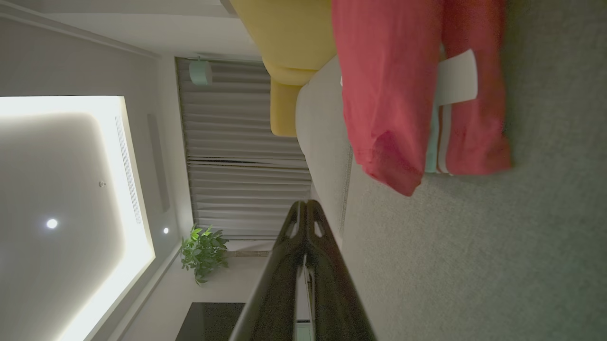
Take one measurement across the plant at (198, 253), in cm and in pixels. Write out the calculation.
True size ≈ 67.7 cm
Endpoints: (182, 265), (222, 237)
Size in pixels = sqrt((222 - 182)^2 + (265 - 237)^2) = 49 px
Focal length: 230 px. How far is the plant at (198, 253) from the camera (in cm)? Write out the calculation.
Distance from the camera = focal length * true size / size in pixels = 230 * 67.7 / 49 = 317.8 cm
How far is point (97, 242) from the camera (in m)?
2.482
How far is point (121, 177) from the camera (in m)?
2.789
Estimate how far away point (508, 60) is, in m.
0.122
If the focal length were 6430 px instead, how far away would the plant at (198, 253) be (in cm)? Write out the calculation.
Distance from the camera = focal length * true size / size in pixels = 6430 * 67.7 / 49 = 8883.9 cm
